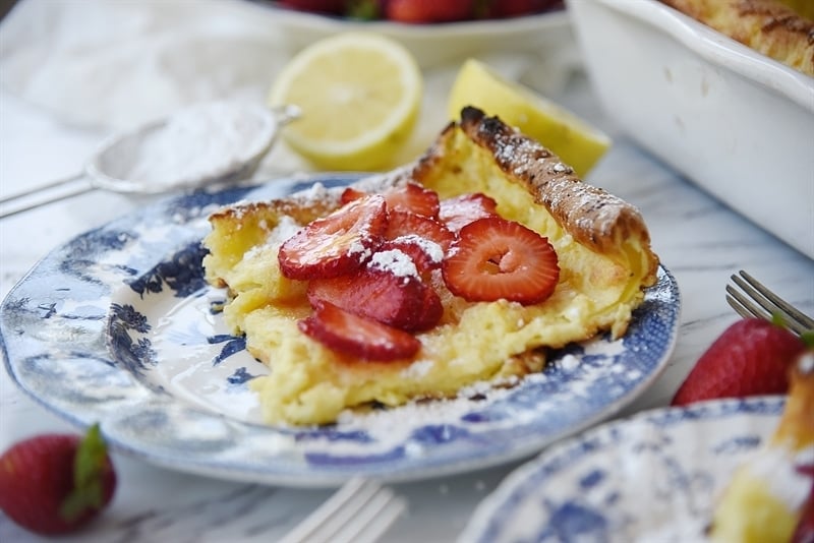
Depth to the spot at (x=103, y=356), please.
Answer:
about 43.1 cm
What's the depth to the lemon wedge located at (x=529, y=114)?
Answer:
about 56.4 cm
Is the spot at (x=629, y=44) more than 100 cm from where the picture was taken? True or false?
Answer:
false
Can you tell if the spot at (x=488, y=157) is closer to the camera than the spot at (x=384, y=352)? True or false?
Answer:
false
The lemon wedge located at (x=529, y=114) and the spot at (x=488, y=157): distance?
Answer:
about 7.4 cm
